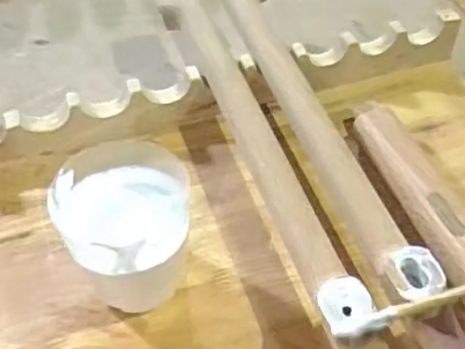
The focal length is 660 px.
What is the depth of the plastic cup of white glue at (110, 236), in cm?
45.9
